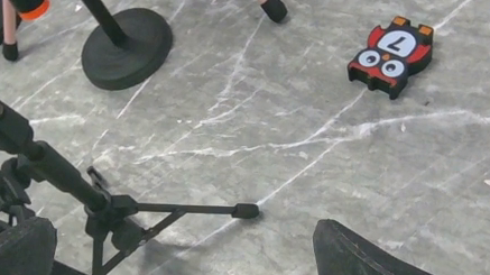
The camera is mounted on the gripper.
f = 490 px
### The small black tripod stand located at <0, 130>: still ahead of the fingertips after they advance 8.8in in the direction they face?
No

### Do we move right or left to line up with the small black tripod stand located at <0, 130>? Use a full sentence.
Relative to my fingers, the small black tripod stand located at <0, 130> is on my left.

